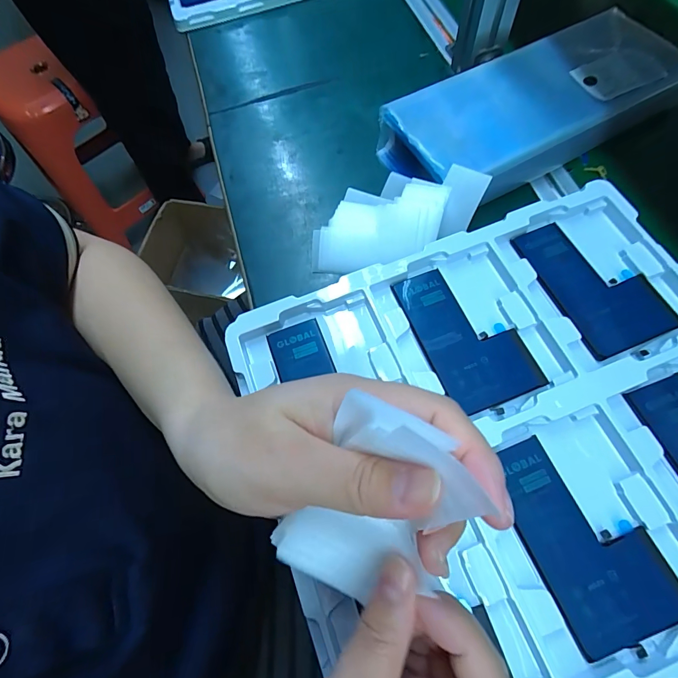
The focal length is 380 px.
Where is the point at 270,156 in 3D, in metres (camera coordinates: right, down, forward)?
(-0.075, -0.201, 0.418)

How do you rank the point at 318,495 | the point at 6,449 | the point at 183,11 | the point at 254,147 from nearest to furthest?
the point at 318,495, the point at 6,449, the point at 254,147, the point at 183,11

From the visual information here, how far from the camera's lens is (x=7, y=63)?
971 mm

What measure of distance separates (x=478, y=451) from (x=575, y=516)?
146mm

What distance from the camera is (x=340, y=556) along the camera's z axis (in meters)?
0.17

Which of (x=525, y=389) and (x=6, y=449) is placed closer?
(x=6, y=449)

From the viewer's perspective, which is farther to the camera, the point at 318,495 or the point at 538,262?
the point at 538,262

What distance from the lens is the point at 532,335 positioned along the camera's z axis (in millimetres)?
263

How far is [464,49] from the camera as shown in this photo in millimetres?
425

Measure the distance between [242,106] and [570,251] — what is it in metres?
0.40

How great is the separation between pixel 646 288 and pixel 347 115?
35.1 cm

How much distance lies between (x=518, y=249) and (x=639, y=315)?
0.304 feet

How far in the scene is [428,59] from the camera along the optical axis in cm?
46.6

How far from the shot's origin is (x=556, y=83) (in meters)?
0.38

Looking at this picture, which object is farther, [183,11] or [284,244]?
[183,11]

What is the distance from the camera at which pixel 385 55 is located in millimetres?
487

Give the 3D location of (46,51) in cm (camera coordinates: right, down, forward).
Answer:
(-73.1, -71.8, 94.7)

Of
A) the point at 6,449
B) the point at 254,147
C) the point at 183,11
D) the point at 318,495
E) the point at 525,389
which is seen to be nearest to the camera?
the point at 318,495

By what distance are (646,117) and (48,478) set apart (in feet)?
1.91

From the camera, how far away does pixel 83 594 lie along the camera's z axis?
6.54 inches

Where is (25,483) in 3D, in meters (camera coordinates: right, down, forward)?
(-0.135, 0.062, 0.163)

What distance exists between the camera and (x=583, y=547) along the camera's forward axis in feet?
0.70

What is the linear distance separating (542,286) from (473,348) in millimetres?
75
